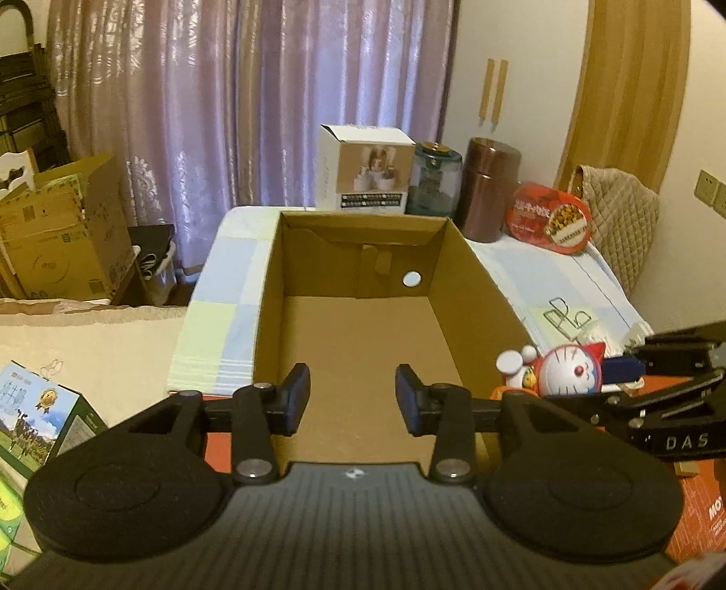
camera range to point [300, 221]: 16 inches.
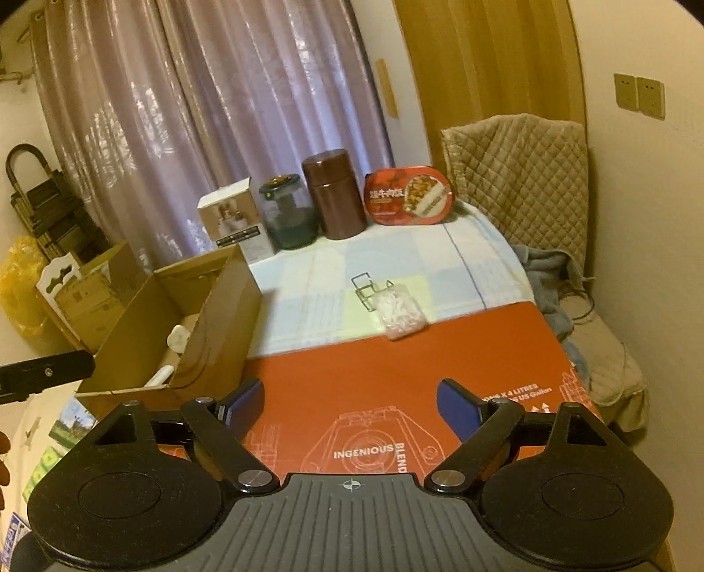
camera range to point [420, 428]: 14 inches.
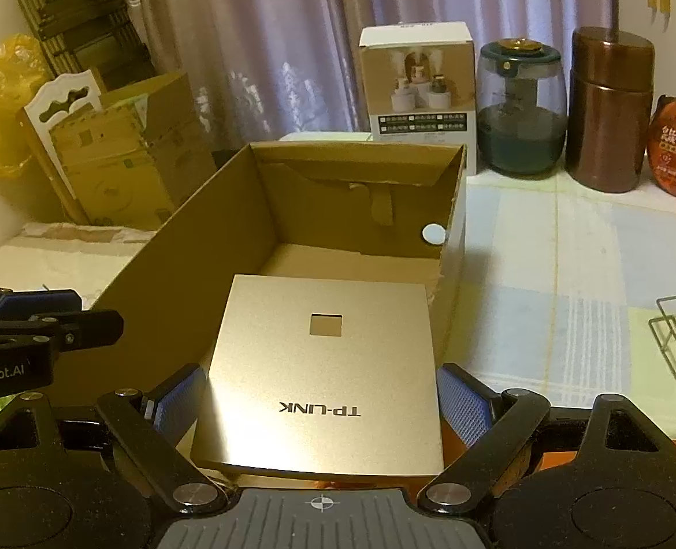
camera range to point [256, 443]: 5 inches.
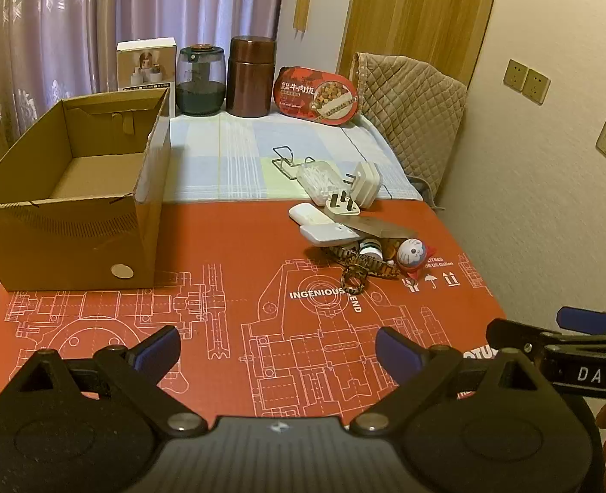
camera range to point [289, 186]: 21 inches.
